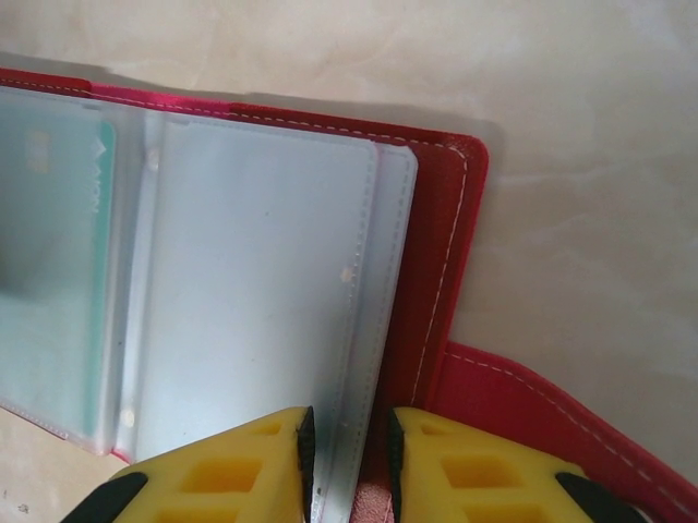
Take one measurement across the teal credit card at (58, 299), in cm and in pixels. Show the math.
True size ≈ 9.5 cm
Endpoints: (58, 97), (58, 432)
Size in pixels = 432 − 97 = 335 px
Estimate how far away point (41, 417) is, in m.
0.128
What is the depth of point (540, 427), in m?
0.083
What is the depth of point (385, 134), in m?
0.090
